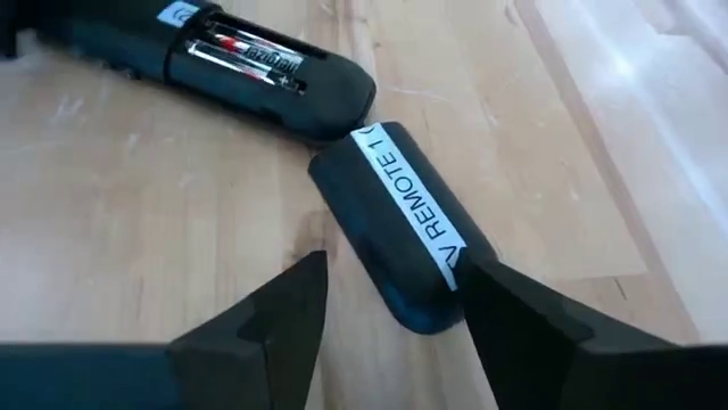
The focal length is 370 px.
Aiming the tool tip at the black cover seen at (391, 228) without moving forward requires 0.1 in to the left and 0.5 in up.
